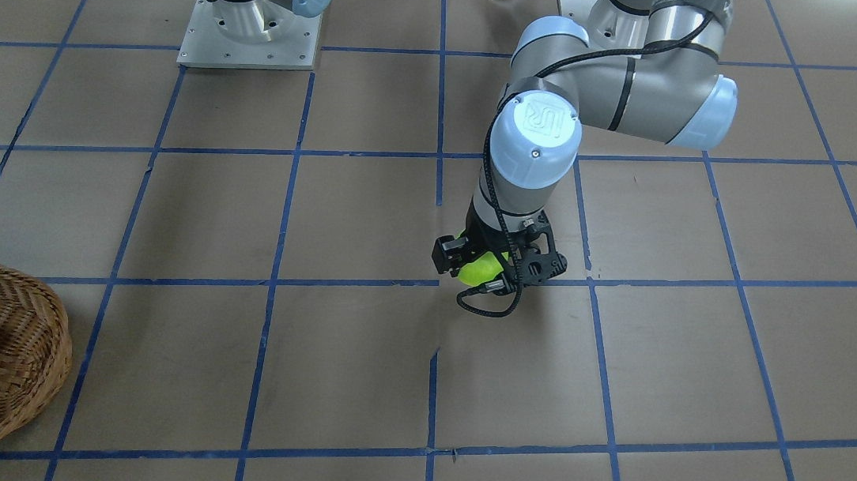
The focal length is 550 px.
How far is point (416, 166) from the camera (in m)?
0.955
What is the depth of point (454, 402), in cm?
76.6
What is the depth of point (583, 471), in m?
0.728
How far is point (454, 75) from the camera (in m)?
1.057
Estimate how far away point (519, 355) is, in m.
0.802
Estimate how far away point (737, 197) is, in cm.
95.1
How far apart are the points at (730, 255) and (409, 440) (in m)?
0.576
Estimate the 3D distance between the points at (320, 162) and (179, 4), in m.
0.503
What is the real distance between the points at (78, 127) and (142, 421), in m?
0.541
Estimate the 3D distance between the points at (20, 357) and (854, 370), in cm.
117.8
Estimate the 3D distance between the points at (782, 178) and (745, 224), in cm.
13.5
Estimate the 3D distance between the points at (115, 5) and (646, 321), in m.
1.175
